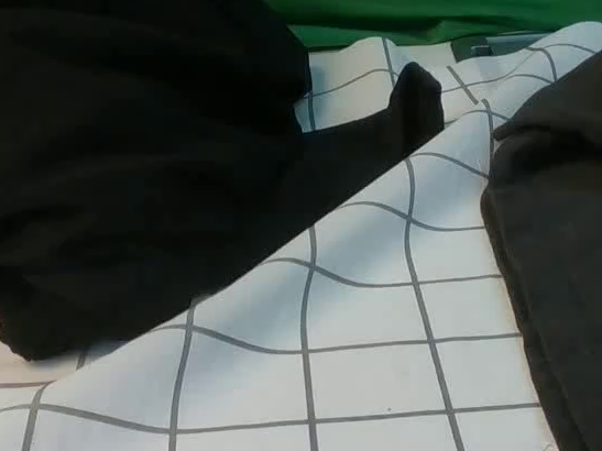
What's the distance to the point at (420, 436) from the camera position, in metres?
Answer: 0.327
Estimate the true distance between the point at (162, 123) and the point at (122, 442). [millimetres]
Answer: 134
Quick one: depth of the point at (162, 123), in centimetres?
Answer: 39.9
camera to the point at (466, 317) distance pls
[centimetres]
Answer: 38.2
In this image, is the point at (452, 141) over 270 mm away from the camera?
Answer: Yes.
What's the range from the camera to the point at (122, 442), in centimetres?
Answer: 32.5
